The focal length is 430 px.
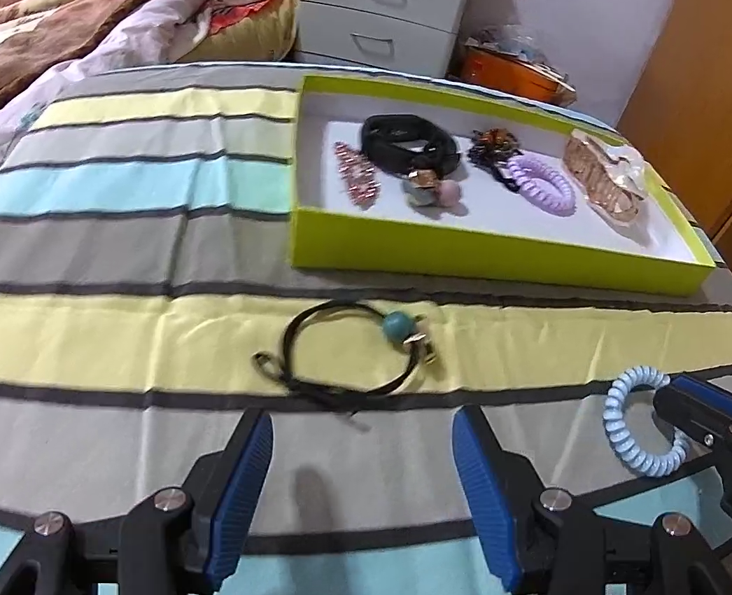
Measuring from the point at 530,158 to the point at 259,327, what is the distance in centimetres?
22.5

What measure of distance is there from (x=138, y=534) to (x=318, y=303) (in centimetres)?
12.9

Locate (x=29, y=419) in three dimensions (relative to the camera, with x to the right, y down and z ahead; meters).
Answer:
(-0.128, 0.046, 0.122)

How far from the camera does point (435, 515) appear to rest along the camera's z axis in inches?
5.31

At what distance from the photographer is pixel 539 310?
206 millimetres

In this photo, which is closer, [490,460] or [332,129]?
[490,460]

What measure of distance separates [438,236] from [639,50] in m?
1.464

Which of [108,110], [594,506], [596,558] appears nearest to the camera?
[596,558]

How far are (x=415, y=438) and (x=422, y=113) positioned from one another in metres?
0.229

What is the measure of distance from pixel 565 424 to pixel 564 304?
7.1 cm

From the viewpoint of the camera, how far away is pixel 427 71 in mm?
928

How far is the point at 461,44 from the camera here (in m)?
1.115

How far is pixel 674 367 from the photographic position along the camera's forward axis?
20.1cm

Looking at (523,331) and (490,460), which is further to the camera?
(523,331)

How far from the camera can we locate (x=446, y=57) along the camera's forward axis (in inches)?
35.01

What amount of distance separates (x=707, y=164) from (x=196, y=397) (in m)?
0.985

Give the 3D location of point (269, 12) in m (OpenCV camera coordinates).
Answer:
(-0.222, -0.660, 0.822)

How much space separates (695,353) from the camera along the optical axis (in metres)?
0.212

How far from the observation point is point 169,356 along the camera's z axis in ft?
0.501

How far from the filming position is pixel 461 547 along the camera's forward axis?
128 millimetres

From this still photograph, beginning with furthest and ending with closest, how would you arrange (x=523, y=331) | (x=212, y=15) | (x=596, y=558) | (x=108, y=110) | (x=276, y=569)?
(x=212, y=15) > (x=108, y=110) > (x=523, y=331) > (x=276, y=569) > (x=596, y=558)

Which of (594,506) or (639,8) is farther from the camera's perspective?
(639,8)

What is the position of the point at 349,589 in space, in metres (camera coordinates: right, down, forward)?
(-0.005, 0.093, 0.114)
